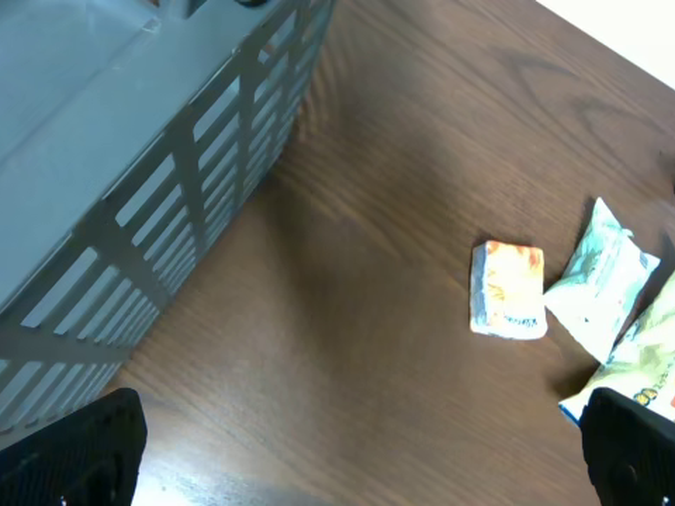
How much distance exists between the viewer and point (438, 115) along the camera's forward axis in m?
0.42

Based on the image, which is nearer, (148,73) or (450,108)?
(148,73)

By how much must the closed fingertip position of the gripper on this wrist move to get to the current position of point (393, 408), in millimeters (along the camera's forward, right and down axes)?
(246, 38, 83)

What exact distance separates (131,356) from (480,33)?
17.27 inches

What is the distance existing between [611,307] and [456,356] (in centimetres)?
13.2

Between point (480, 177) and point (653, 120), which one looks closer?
point (480, 177)

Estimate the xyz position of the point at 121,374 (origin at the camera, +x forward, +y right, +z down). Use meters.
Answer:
(0.316, -0.147, 0.083)

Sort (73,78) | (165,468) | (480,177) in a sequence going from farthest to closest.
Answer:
(480,177) > (73,78) > (165,468)

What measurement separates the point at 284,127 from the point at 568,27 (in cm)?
38.3

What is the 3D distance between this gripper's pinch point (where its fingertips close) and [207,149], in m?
0.11

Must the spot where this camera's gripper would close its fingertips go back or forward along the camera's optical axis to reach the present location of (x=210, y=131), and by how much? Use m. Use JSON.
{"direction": "forward", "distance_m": 0.060}

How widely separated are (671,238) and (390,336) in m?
0.31

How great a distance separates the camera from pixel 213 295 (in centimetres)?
34.2

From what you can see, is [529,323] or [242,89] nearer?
[242,89]

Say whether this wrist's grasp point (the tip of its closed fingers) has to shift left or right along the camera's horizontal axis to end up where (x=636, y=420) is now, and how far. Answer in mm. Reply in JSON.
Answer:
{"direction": "right", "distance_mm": 47}

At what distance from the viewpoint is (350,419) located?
0.33 m

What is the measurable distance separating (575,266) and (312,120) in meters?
0.26

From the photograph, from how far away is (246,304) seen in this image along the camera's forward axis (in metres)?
0.34

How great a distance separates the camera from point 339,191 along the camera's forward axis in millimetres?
384

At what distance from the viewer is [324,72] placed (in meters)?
0.41

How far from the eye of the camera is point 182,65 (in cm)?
9.0

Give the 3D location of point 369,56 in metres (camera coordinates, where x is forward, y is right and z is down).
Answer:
(0.429, 0.030, -0.185)

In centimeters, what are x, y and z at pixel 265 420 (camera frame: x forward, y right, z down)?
(32.4, -5.1, 11.9)

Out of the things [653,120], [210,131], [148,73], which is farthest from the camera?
[653,120]

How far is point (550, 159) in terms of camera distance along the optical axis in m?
0.43

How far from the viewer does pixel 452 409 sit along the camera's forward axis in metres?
0.35

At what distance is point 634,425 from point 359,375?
11.02 inches
